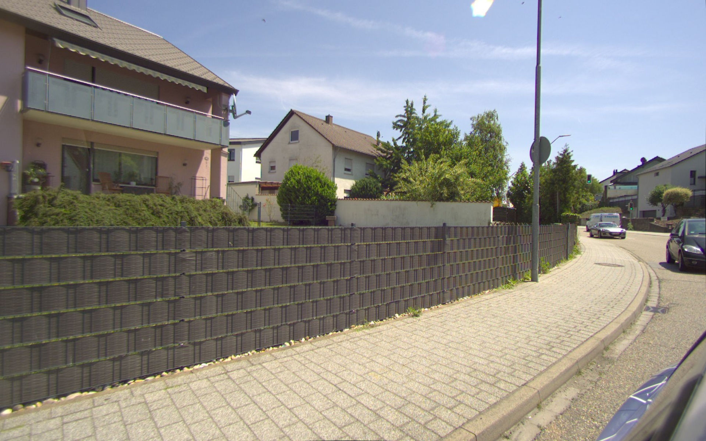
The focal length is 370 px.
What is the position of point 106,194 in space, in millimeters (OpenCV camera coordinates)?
(-8026, -696, 12093)

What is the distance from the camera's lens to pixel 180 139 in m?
15.4

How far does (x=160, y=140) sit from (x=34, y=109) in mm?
4712

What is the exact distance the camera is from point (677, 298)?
23.1 ft

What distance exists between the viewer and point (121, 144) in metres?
15.0

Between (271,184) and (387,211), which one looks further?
(271,184)

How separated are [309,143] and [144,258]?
30.7 m

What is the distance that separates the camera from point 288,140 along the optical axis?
3463 centimetres

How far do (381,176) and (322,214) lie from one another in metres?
16.2

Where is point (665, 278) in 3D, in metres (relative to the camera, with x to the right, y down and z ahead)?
(8.19, 1.55, 9.43)

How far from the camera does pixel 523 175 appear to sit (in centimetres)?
2796

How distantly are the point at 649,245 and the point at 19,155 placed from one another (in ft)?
95.9

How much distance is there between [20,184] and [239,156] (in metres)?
31.1

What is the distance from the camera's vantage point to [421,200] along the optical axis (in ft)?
63.4

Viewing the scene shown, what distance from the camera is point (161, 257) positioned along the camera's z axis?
3.11 metres

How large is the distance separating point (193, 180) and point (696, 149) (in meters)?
59.8

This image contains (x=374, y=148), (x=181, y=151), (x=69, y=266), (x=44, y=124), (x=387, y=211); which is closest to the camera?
(x=69, y=266)

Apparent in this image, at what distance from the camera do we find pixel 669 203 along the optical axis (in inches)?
1595

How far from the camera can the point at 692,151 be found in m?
47.3

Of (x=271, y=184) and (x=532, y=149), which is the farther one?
(x=271, y=184)

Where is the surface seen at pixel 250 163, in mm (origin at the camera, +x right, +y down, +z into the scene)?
(-11748, -6132, 44076)

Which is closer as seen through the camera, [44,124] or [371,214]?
[44,124]

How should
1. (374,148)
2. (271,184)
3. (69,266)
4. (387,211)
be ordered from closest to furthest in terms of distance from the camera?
(69,266) < (387,211) < (271,184) < (374,148)
